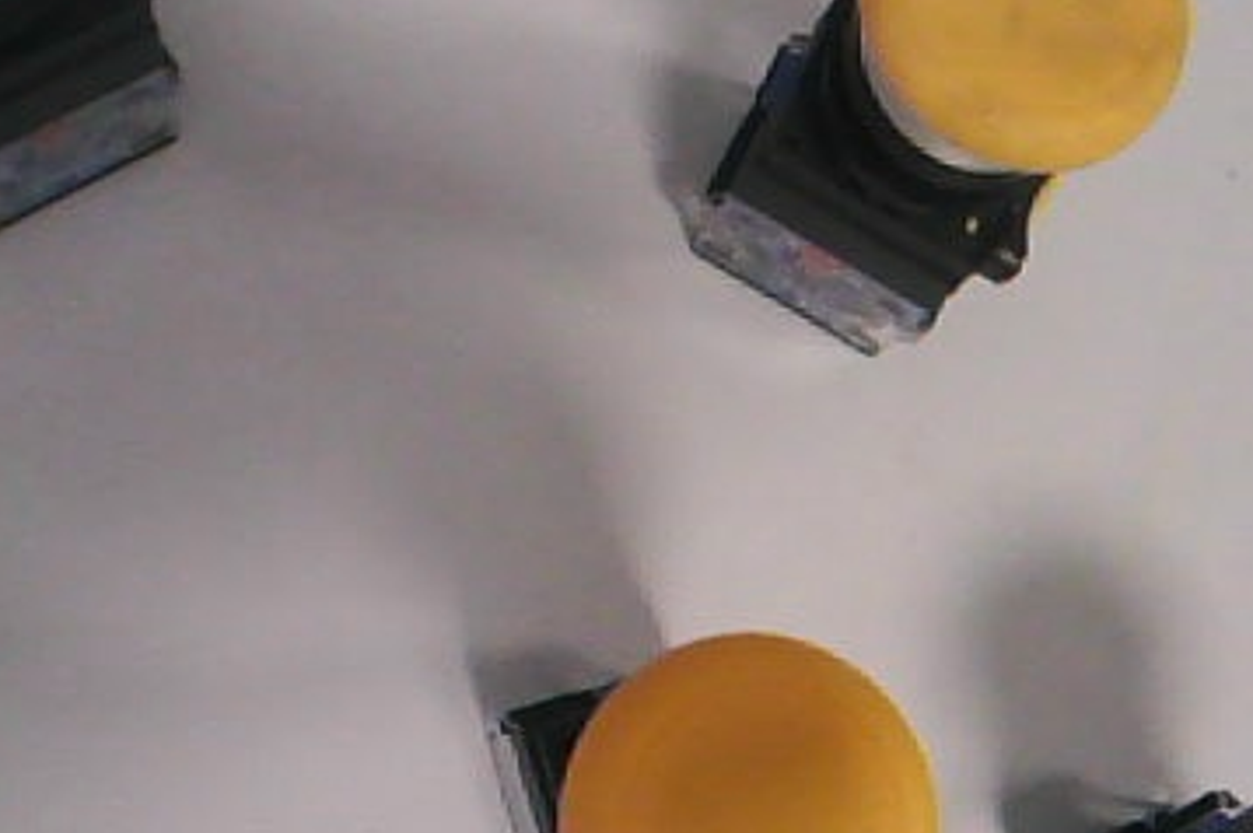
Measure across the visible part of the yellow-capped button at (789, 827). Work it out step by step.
Physical span ≈ 4.1 cm
Edges: (561, 827), (936, 827)
Span in pixels = 936 - 561 = 375 px
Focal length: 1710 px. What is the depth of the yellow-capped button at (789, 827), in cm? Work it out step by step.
Depth = focal length · physical span / span in pixels = 1710 · 4.1 / 375 = 18.7 cm
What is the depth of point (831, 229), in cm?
23.0
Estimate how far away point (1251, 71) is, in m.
0.29
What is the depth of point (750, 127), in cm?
22.5
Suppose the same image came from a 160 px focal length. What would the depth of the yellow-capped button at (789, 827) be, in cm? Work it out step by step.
Depth = focal length · physical span / span in pixels = 160 · 4.1 / 375 = 1.7 cm
